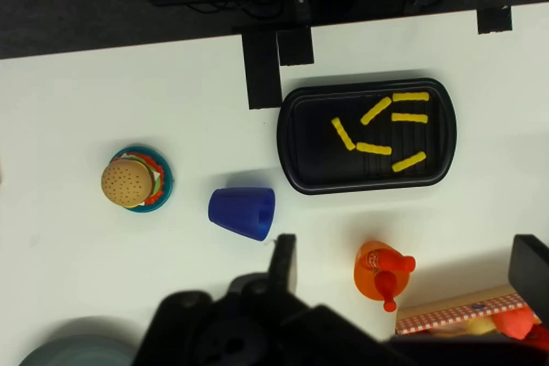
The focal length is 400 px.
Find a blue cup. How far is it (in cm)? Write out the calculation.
Location: (242, 205)
Edges: (209, 201), (272, 216)
Apparent size = √((272 - 209)² + (216 - 201)²) = 65 px
Real size ≈ 9.4 cm
Depth = focal length · real size / apparent size = 400 · 9.4 / 65 = 57.8 cm
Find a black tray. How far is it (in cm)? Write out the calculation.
Location: (326, 169)
Edges: (277, 143), (455, 129)
Apparent size = √((455 - 277)² + (143 - 129)²) = 179 px
Real size ≈ 25.8 cm
Depth = focal length · real size / apparent size = 400 · 25.8 / 179 = 57.7 cm
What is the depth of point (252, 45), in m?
0.57
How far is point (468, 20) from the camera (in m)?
0.57
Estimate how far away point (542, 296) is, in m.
0.14
